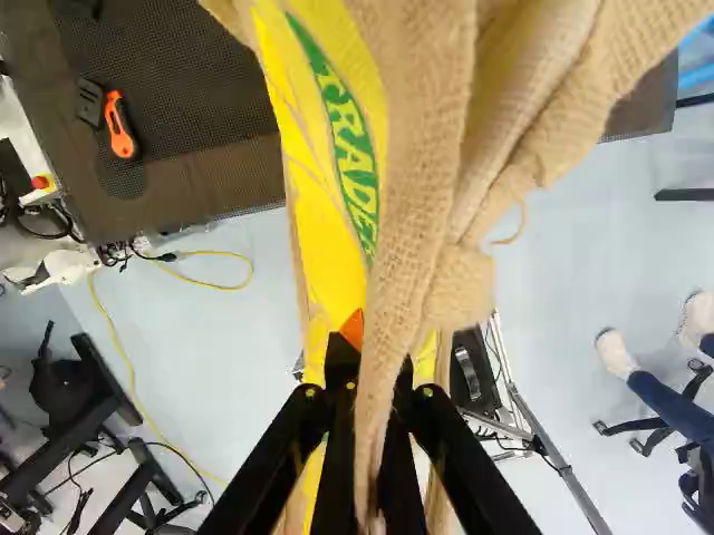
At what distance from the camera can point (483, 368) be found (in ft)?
2.416

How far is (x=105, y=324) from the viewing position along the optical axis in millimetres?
1293

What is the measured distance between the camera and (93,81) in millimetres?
406

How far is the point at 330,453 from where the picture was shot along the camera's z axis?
0.321ft

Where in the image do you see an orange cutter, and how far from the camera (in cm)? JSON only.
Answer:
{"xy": [119, 126], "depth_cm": 42.2}

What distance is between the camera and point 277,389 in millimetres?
1411

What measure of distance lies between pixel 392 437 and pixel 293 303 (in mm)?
1196

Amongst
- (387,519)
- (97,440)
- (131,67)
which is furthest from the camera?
(97,440)

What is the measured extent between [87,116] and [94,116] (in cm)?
1.4

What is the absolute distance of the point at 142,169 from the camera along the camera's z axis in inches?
18.12

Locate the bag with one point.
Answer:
(420, 200)

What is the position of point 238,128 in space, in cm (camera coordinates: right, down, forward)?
(-21.5, -24.9, 44.0)

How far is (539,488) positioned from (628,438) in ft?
1.956

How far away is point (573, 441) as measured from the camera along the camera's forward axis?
1.514 m

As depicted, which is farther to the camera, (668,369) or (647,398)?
(668,369)

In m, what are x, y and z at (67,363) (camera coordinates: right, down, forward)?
(-1.536, 0.440, 1.315)

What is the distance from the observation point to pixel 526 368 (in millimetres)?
1353

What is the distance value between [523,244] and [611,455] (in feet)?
4.906

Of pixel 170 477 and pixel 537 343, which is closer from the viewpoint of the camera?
pixel 537 343
